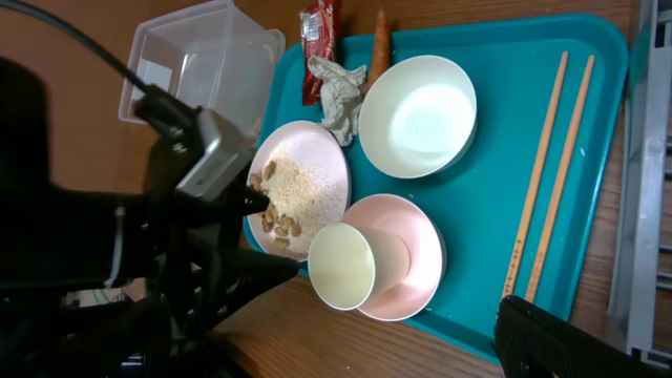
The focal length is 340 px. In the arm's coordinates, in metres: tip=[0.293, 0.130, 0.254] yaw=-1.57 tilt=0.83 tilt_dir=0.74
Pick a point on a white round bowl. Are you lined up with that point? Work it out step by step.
White round bowl: pixel (418, 108)
Going straight down, the gripper lands at: (504, 263)
Error right in the picture ≈ -0.072 m
Error up in the picture ≈ 0.156 m
Picture right, in the arm's axes = (cos(yaw), sin(yaw)) = (cos(-1.57), sin(-1.57)) = (0.001, -1.000)
Picture up, in the arm's axes = (-sin(yaw), cos(yaw)) = (1.000, 0.001)
Move = error right × picture right + error up × picture up = -0.072 × (0.001, -1.000) + 0.156 × (1.000, 0.001) = (0.156, 0.072) m
New position = tip + move = (0.293, 0.130) + (0.156, 0.072) = (0.449, 0.202) m
Length of the move = √(0.156² + 0.072²) = 0.172 m
Lined up (within 0.02 m)? 0.172 ≥ 0.02, so no
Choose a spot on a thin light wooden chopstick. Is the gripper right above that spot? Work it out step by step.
Thin light wooden chopstick: pixel (572, 132)
Going straight down, the gripper lands at: (504, 263)
Error right in the picture ≈ 0.059 m
Error up in the picture ≈ 0.109 m
Picture right, in the arm's axes = (cos(yaw), sin(yaw)) = (cos(-1.57), sin(-1.57)) = (0.001, -1.000)
Picture up, in the arm's axes = (-sin(yaw), cos(yaw)) = (1.000, 0.001)
Move = error right × picture right + error up × picture up = 0.059 × (0.001, -1.000) + 0.109 × (1.000, 0.001) = (0.109, -0.059) m
New position = tip + move = (0.293, 0.130) + (0.109, -0.059) = (0.402, 0.071) m
Length of the move = √(0.109² + (-0.059)²) = 0.124 m
Lined up (within 0.02 m)? 0.124 ≥ 0.02, so no
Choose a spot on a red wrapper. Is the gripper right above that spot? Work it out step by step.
Red wrapper: pixel (318, 17)
Going straight down, the gripper lands at: (504, 263)
Error right in the picture ≈ -0.192 m
Error up in the picture ≈ 0.299 m
Picture right, in the arm's axes = (cos(yaw), sin(yaw)) = (cos(-1.57), sin(-1.57)) = (0.001, -1.000)
Picture up, in the arm's axes = (-sin(yaw), cos(yaw)) = (1.000, 0.001)
Move = error right × picture right + error up × picture up = -0.192 × (0.001, -1.000) + 0.299 × (1.000, 0.001) = (0.299, 0.192) m
New position = tip + move = (0.293, 0.130) + (0.299, 0.192) = (0.592, 0.322) m
Length of the move = √(0.299² + 0.192²) = 0.355 m
Lined up (within 0.02 m)? 0.355 ≥ 0.02, so no
